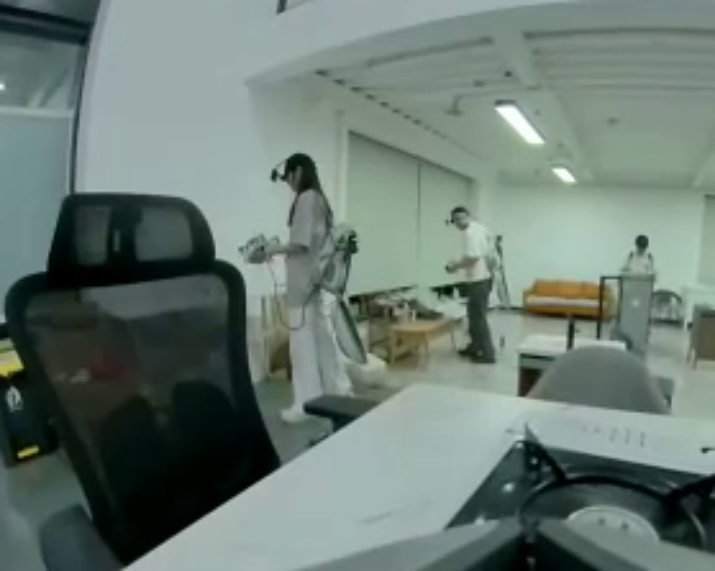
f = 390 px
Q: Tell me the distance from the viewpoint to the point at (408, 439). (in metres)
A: 0.530
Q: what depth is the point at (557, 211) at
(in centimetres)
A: 498.2
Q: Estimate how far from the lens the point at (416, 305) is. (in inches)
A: 191.8
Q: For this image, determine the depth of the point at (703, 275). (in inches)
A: 149.6
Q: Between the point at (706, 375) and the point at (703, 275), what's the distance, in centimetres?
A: 186.6
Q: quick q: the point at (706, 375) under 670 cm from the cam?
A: Yes
